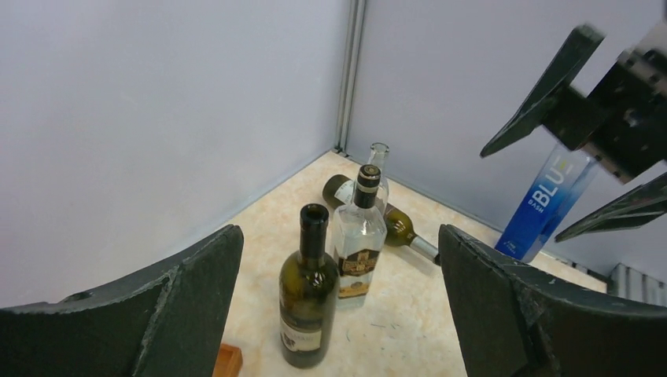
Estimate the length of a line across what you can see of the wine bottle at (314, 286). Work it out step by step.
True size: about 7.0 cm
Opposite edges: (279, 286), (338, 286)
Apparent size = 338 - 279 = 59 px
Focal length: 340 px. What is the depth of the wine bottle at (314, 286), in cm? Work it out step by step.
Distance from the camera = focal length * true size / apparent size = 340 * 7.0 / 59 = 40.3 cm
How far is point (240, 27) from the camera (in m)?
0.56
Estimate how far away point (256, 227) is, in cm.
71.5
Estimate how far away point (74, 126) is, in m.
0.42
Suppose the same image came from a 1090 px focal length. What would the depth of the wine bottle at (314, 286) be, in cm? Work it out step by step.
Distance from the camera = focal length * true size / apparent size = 1090 * 7.0 / 59 = 129.3 cm
